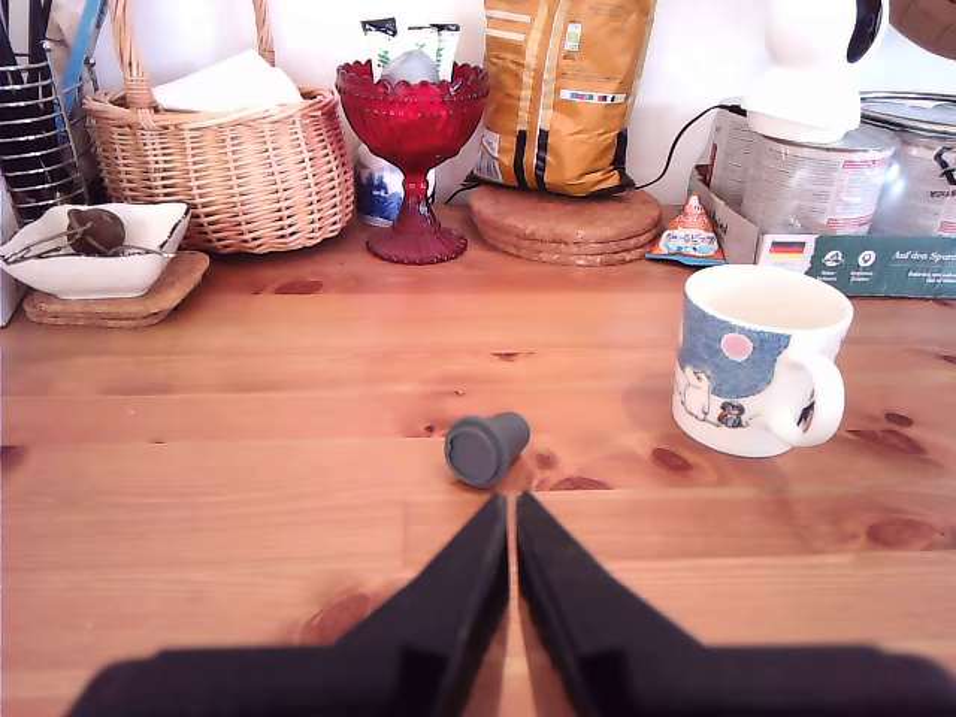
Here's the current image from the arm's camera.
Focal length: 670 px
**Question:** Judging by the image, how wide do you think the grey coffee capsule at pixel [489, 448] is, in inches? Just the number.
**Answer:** 1.7

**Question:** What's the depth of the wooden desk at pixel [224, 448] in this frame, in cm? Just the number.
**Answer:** 37.9

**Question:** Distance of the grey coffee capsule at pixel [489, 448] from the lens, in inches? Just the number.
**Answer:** 13.2

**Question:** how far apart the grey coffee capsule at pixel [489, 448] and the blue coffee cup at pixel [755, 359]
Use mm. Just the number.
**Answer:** 145

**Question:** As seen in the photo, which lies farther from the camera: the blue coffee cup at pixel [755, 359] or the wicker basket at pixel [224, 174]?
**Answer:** wicker basket

